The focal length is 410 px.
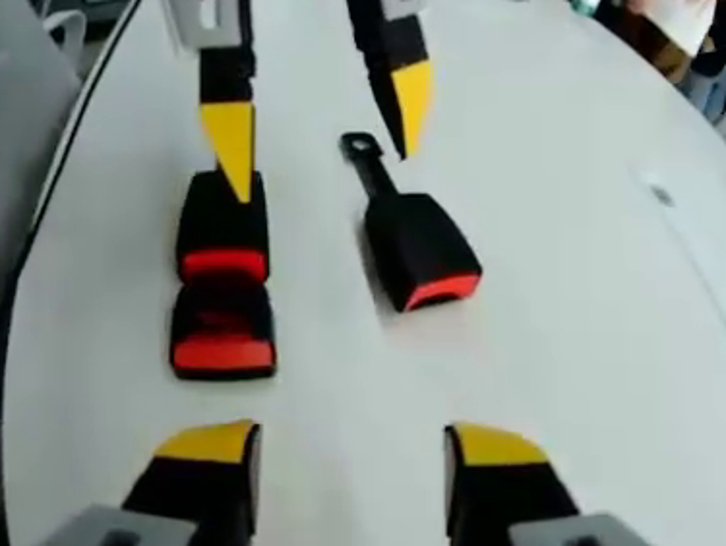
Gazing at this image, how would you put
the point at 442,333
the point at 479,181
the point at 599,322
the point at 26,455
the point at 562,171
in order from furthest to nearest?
1. the point at 562,171
2. the point at 479,181
3. the point at 599,322
4. the point at 442,333
5. the point at 26,455

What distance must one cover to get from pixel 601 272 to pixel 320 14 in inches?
17.72

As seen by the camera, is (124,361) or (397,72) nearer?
(397,72)

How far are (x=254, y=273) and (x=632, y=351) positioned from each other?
26.8 centimetres

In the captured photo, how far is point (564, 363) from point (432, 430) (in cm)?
10.3

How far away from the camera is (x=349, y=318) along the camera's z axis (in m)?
0.226

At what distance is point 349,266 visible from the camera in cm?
24.5

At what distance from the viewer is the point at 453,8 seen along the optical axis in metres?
0.583

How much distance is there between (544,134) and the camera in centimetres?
39.1

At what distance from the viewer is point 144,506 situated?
6.2 cm

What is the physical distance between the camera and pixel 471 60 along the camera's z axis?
45.6 cm

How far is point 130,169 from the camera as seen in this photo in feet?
0.826

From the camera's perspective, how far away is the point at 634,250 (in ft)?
1.048

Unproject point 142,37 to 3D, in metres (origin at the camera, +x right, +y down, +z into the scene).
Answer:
(-0.250, -0.268, 0.362)

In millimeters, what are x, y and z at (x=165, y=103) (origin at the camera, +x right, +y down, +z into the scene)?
(-168, -144, 299)

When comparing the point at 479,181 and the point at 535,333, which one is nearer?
the point at 535,333

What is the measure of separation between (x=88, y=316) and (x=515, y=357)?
0.818 feet

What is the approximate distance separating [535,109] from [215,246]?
0.395 meters

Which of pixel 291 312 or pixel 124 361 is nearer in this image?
pixel 124 361

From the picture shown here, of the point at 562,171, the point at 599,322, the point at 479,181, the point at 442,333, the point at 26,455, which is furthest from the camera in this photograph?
the point at 562,171

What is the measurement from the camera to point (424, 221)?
23.7 cm

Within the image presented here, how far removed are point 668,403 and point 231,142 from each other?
1.097ft

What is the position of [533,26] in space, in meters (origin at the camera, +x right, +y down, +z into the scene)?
(0.345, -0.475, 0.649)
